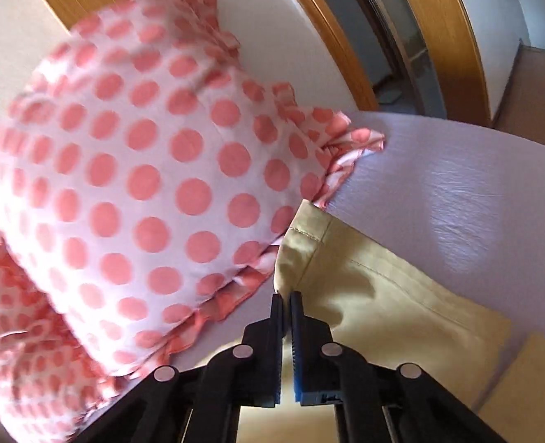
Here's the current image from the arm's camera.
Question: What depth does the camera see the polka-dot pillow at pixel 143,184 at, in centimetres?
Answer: about 17.1 centimetres

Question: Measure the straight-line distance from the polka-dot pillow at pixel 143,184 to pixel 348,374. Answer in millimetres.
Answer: about 178 millimetres

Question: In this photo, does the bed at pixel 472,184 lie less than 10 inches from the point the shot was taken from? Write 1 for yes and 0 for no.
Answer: 1

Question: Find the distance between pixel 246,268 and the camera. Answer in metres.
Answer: about 0.209 metres

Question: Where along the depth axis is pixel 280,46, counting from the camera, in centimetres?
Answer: about 38.2 centimetres

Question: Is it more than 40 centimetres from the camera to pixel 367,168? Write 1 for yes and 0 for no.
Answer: 0

